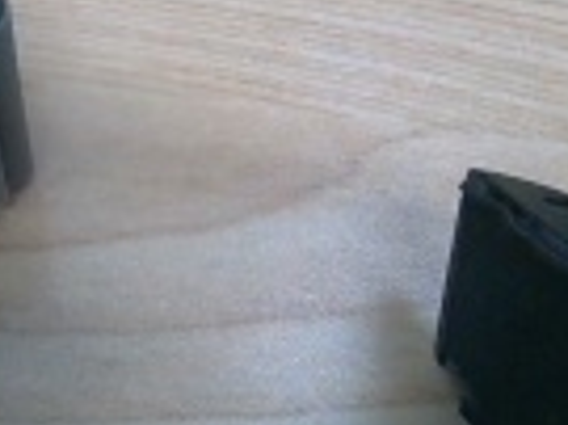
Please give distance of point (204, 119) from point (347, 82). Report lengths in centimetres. 2.1 cm.
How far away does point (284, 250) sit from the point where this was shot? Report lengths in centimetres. 11.9 cm.
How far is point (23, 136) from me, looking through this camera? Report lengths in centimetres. 11.3 cm.
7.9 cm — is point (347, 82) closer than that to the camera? No.
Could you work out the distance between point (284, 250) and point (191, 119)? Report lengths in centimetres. 2.2 cm.
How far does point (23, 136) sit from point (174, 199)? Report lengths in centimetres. 2.1 cm.
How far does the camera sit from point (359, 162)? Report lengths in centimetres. 12.7 cm.
